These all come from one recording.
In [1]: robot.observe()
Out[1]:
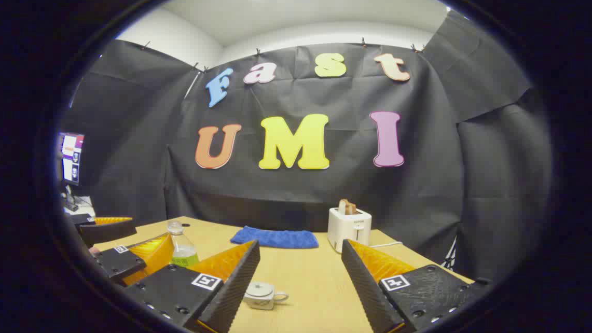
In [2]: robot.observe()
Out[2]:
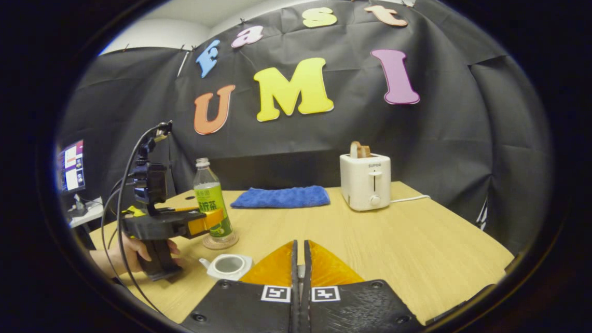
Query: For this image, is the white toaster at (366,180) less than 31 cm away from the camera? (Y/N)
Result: N
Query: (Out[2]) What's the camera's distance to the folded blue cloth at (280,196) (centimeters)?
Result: ~58.3 cm
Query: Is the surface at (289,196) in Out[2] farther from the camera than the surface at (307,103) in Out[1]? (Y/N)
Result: N
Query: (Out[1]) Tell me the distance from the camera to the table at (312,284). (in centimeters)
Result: ~31.3 cm
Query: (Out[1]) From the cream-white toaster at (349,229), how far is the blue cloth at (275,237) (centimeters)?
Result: ~31.6 cm
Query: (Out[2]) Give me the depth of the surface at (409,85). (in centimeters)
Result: ~44.3 cm
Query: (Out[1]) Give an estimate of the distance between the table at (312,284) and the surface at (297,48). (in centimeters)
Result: ~149.9 cm
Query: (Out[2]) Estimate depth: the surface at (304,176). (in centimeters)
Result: ~69.3 cm
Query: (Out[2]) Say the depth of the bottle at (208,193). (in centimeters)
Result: ~28.6 cm
